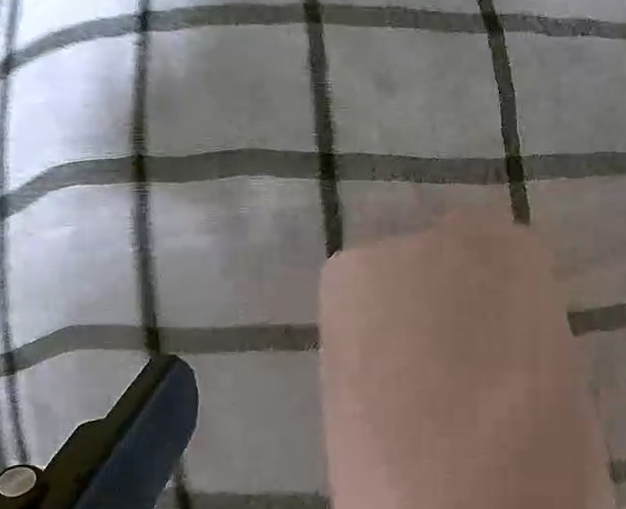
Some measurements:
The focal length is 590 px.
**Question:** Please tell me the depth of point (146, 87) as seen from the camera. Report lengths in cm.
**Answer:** Somewhere near 19cm.

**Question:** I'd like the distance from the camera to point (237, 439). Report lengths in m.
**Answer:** Looks like 0.18m.

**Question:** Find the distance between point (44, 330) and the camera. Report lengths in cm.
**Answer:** Estimated at 19cm.

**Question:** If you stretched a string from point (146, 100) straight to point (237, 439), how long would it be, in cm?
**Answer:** I'd say 11cm.

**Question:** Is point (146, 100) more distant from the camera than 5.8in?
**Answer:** yes

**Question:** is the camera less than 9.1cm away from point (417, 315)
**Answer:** no

